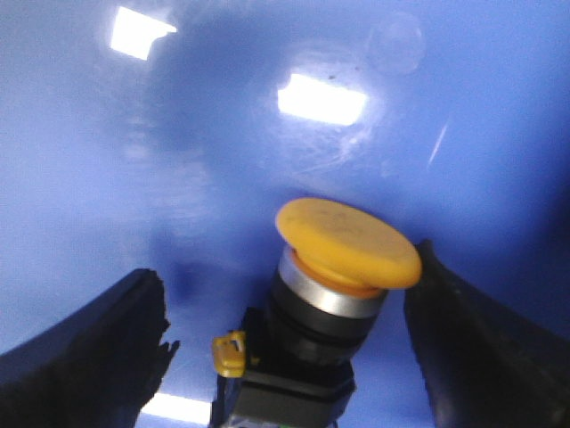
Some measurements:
Is pixel (243, 165) farther from the camera than pixel (517, 377), or is it the other way around?
Answer: Pixel (243, 165)
What's the distance to pixel (509, 96) from the camera position?
Answer: 120 mm
From the camera, how far is pixel (35, 218)?
Answer: 119 mm
depth of pixel (461, 187)
Answer: 126 mm
How much distance separates the camera from pixel (175, 37)?
Answer: 109 mm
dist pixel (517, 377) to pixel (219, 277)?
Answer: 80 mm
